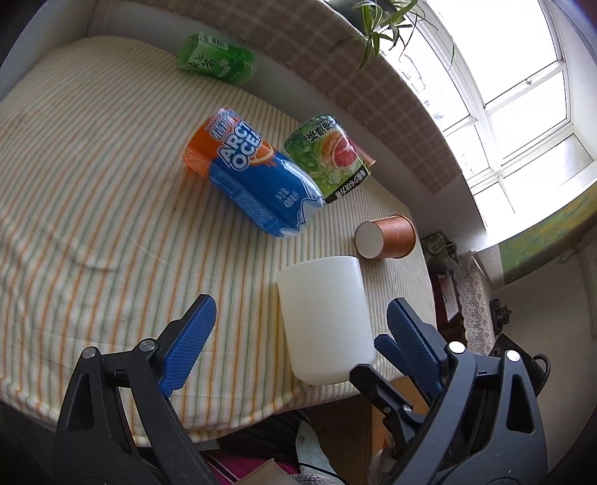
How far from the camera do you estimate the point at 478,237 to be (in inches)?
34.40

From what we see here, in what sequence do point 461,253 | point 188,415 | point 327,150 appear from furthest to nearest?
point 461,253 → point 327,150 → point 188,415

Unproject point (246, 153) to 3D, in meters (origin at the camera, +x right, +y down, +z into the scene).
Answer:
(-0.041, -0.065, 0.168)

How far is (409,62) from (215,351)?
138.5cm

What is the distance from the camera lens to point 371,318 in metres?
0.284

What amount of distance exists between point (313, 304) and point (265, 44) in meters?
0.377

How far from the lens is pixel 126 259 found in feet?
0.423

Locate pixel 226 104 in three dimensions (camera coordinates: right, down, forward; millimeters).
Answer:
(-98, -178, 263)

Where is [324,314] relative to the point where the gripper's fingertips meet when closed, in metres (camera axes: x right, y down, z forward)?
(0.018, 0.020, 0.024)

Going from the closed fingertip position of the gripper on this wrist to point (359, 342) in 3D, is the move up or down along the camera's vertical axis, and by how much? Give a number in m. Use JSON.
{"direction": "down", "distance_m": 0.042}

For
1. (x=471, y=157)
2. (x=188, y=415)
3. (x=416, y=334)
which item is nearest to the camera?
(x=416, y=334)

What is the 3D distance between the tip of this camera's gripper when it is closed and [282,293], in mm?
51

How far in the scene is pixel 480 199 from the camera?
1623 mm

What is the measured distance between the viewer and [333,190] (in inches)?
10.36

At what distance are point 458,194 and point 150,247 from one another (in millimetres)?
792

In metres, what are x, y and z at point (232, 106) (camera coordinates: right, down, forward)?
(-0.092, -0.179, 0.269)

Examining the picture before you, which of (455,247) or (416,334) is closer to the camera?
(416,334)

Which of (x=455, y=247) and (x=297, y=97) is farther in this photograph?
(x=455, y=247)

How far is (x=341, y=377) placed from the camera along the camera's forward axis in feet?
0.456

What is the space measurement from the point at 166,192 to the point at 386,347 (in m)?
0.249

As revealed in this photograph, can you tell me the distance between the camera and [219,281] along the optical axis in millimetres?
173

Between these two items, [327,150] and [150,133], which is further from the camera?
[327,150]

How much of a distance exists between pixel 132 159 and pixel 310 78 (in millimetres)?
319

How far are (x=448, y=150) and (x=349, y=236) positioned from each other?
1.283 ft

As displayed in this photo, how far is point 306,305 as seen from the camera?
0.160 meters

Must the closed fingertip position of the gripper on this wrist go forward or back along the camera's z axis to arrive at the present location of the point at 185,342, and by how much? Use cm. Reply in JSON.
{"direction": "back", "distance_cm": 5.5}

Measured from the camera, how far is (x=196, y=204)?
0.185 meters
